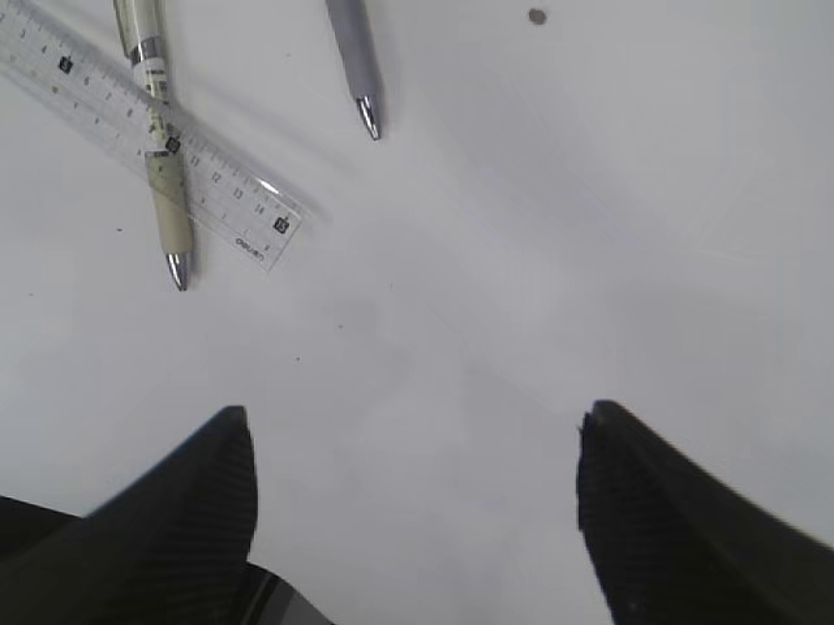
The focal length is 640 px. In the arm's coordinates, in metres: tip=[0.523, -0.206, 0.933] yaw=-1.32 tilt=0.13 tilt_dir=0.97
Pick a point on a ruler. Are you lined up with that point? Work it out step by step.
Ruler: pixel (248, 207)
Going straight down, the gripper lands at: (437, 237)
Error right in the picture ≈ -0.071 m
Error up in the picture ≈ 0.014 m
Picture right, in the arm's axes = (cos(yaw), sin(yaw)) = (cos(-1.32), sin(-1.32)) = (0.248, -0.969)
Picture up, in the arm's axes = (-sin(yaw), cos(yaw)) = (0.969, 0.248)
Move = error right × picture right + error up × picture up = -0.071 × (0.248, -0.969) + 0.014 × (0.969, 0.248) = (-0.004, 0.072) m
New position = tip + move = (0.523, -0.206) + (-0.004, 0.072) = (0.519, -0.134) m
Distance to move = √((-0.004)² + 0.072²) = 0.072 m
Lined up (within 0.02 m)? 0.072 ≥ 0.02, so no
